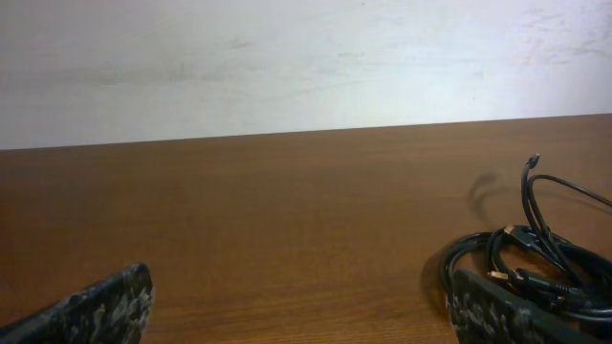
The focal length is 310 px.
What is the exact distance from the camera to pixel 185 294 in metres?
0.295

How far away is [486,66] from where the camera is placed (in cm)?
59.4

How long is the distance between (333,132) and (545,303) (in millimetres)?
437

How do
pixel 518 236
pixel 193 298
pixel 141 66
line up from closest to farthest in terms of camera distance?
1. pixel 193 298
2. pixel 518 236
3. pixel 141 66

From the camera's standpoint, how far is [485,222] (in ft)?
1.227

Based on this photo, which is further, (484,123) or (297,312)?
(484,123)

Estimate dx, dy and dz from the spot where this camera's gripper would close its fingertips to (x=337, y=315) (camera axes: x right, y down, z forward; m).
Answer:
(0.028, 0.093, 0.178)

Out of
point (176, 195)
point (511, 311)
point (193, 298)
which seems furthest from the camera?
point (176, 195)

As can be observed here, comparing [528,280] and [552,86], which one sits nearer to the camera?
[528,280]

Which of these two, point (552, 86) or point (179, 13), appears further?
point (552, 86)

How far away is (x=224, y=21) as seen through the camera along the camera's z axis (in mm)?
515

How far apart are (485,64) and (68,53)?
748mm

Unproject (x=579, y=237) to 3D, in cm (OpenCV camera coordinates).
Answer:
(30.8, 7.3, 34.7)

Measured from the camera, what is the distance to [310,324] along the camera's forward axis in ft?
0.875

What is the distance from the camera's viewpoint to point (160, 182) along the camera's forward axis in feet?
1.561

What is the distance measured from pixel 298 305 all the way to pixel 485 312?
227mm

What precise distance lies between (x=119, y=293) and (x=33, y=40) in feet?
2.081

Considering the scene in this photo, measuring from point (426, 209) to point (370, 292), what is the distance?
0.157 m

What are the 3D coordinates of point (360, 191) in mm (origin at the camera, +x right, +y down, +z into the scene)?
(76, 27, 439)

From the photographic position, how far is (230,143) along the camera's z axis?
0.585 m

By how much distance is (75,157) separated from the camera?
0.558 m

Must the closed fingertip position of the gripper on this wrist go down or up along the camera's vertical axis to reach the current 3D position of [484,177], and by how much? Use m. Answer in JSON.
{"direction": "up", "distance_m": 0.027}

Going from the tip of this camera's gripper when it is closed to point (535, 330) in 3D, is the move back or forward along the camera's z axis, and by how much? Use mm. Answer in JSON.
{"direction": "back", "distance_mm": 32}

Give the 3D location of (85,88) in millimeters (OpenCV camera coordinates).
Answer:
(-394, -150, 547)

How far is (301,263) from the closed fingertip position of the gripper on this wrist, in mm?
241

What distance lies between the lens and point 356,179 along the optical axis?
1.540 feet

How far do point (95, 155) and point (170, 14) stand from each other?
28.4 cm
